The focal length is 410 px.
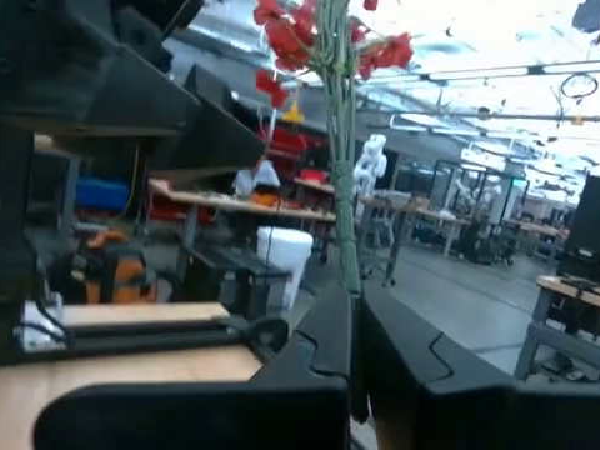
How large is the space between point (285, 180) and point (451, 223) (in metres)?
2.714

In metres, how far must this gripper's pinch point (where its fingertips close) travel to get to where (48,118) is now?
0.123

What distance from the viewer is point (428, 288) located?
15.236ft

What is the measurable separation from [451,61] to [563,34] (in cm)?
122.3

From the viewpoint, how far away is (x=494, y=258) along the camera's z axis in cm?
553.0

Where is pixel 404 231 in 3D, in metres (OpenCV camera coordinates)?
(1.126, 0.074, 4.284)

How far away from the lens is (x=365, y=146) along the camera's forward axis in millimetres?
3714

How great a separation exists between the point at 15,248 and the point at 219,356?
0.329 metres

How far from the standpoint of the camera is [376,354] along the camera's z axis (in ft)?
0.266

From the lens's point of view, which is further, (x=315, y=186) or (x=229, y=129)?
(x=315, y=186)

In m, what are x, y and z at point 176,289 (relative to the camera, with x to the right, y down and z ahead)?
(-0.733, 0.386, 2.449)

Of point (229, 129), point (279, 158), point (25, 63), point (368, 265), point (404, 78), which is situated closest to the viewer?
point (25, 63)

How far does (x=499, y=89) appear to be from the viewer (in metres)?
5.129

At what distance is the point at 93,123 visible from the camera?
5.48 inches

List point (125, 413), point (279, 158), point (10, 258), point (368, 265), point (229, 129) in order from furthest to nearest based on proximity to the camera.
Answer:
point (279, 158), point (368, 265), point (10, 258), point (229, 129), point (125, 413)

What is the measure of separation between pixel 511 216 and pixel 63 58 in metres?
6.006

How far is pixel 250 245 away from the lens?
128.22 inches

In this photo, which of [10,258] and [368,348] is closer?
[368,348]

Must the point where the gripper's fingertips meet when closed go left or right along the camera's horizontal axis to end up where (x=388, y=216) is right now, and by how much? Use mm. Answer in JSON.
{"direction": "right", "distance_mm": 942}

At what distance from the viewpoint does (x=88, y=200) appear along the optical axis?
3742 millimetres

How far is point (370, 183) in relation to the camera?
3.774 meters

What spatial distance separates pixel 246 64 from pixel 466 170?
3258 mm

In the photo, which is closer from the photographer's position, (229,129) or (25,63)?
(25,63)

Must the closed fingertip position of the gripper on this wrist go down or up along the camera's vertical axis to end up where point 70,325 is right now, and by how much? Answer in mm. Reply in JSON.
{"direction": "down", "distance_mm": 136}

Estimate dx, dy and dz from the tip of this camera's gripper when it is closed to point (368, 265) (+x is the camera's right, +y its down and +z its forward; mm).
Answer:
(715, 413, 4154)

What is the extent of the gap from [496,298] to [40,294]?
16.896ft

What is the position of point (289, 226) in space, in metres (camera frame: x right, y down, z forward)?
(-0.087, 0.017, 3.568)
